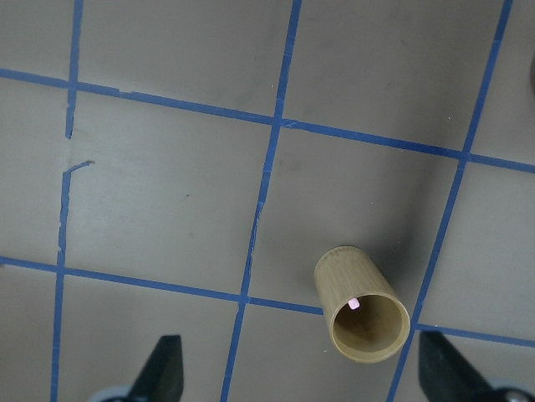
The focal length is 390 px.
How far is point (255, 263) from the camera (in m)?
0.51
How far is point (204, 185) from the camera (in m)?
0.49
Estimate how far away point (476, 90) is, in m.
0.46
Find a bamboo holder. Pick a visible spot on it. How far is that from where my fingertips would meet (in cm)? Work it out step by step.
Where the fingertips would meet: pixel (297, 341), depth ≈ 16.0 cm
Bamboo holder: pixel (369, 332), depth ≈ 44.2 cm
Forward = object depth − fingertip depth = 44.2 − 16.0 = 28.2 cm
Right of the fingertips ≈ 10.2 cm
Down from the fingertips ≈ 9.2 cm
Distance = √(forward² + right² + down²) = √(28.2² + 10.2² + 9.2²) = 31.4 cm
